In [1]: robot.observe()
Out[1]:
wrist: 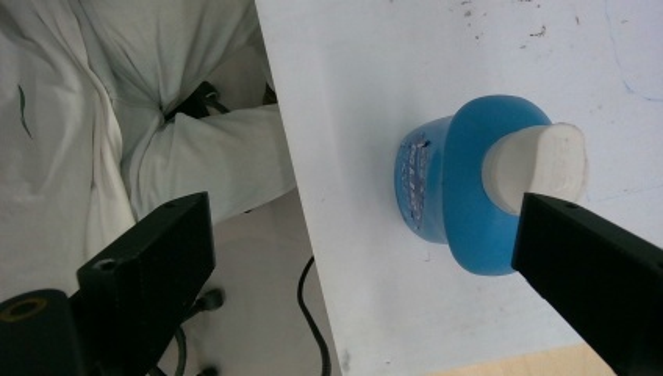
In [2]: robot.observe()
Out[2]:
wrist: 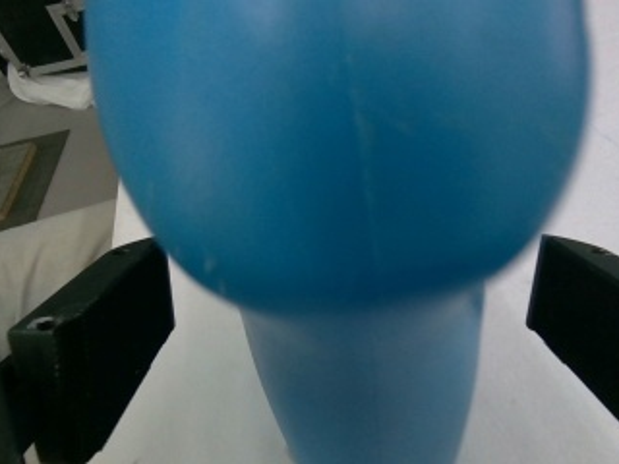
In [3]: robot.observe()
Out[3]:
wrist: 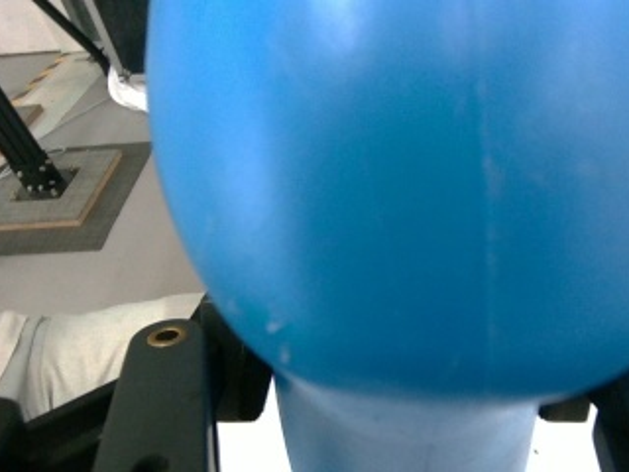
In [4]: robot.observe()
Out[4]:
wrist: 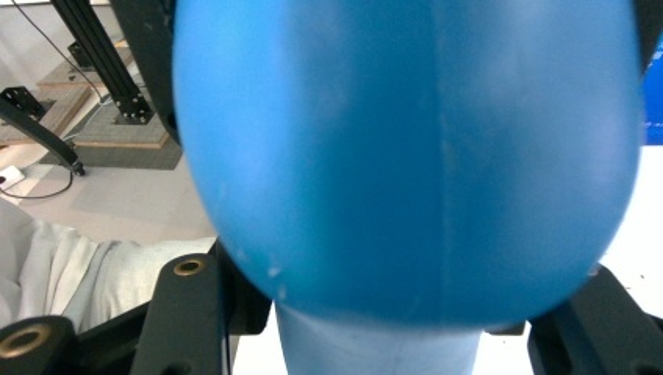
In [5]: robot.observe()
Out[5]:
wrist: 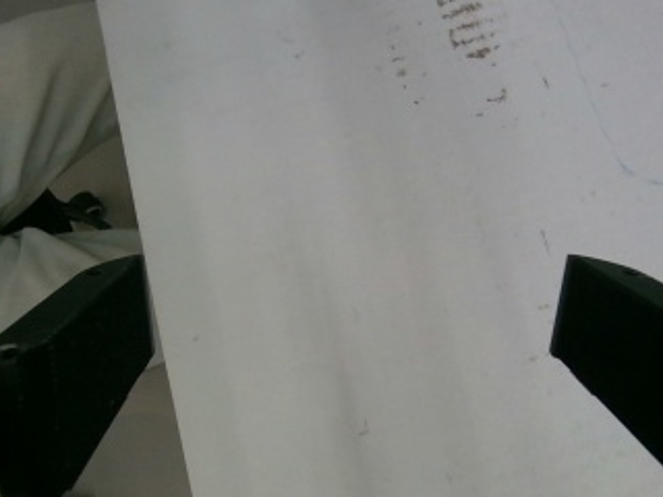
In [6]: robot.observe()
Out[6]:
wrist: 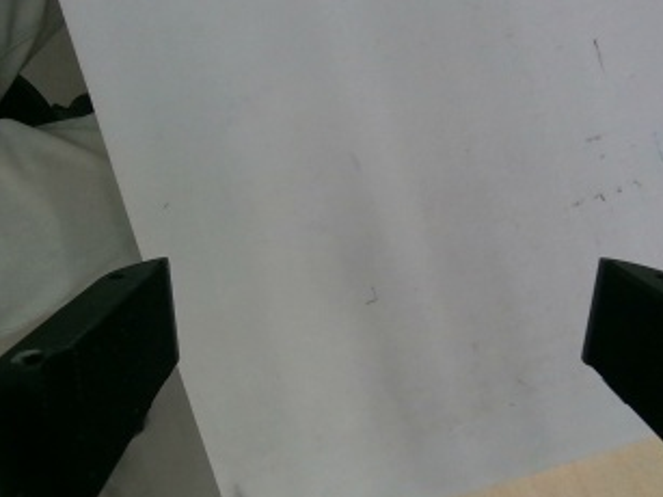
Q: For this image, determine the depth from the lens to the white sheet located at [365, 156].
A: 0.23 m
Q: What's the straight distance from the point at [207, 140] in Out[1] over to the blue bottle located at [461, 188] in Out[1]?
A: 0.39 m
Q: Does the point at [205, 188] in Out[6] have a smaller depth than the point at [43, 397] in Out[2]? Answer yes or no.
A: No
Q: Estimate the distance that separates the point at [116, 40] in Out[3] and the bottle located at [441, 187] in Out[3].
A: 2.16 m
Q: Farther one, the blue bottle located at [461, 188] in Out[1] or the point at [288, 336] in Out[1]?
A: The point at [288, 336] in Out[1]
